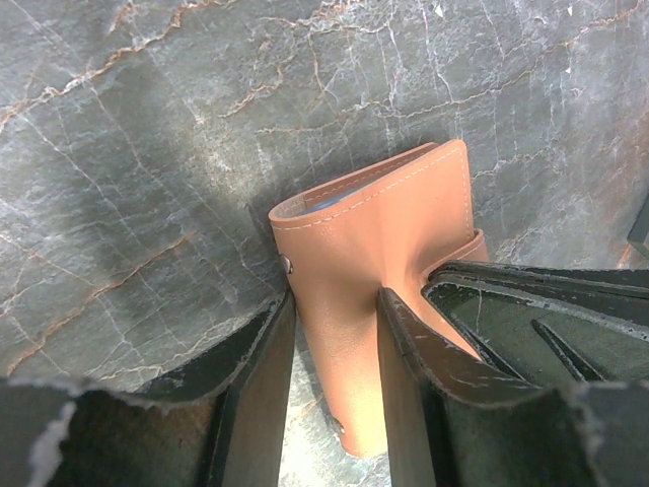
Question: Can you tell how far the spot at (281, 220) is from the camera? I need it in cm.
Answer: 12.4

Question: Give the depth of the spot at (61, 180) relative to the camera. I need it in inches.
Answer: 4.4

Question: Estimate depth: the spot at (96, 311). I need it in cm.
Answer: 12.4

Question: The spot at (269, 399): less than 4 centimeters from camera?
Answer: No

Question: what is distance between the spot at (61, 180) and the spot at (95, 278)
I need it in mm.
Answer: 28

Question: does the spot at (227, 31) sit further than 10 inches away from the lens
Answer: No

